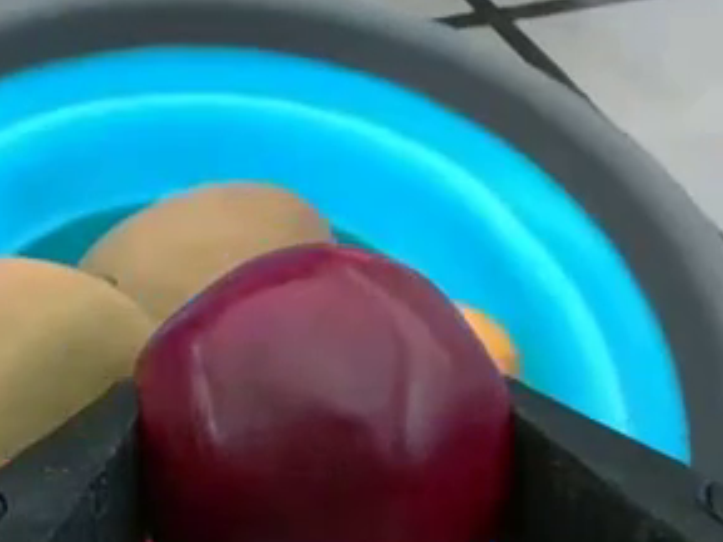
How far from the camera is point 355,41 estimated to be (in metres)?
0.211

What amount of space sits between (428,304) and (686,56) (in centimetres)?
233.0

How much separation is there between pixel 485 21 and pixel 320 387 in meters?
2.253

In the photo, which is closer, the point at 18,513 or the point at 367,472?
the point at 18,513

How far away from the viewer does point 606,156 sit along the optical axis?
0.187 m

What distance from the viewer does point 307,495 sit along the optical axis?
0.084m

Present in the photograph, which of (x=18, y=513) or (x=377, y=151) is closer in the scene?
(x=18, y=513)

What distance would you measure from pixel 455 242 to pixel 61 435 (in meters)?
0.140

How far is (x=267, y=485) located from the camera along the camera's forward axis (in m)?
0.083

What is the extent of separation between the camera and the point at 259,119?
21.8 centimetres

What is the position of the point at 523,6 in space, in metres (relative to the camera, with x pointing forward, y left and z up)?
(2.277, -0.423, 0.713)

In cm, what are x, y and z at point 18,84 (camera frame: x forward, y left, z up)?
(19.4, 8.6, 4.7)

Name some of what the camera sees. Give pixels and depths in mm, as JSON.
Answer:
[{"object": "dark red round fruit", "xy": [327, 427], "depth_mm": 84}]

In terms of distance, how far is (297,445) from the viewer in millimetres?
84

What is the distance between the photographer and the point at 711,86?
84.25 inches

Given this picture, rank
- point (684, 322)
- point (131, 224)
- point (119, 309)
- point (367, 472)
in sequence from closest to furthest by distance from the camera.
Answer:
1. point (367, 472)
2. point (119, 309)
3. point (684, 322)
4. point (131, 224)

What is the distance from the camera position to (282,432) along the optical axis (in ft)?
0.275

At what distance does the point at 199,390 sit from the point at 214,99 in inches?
5.67
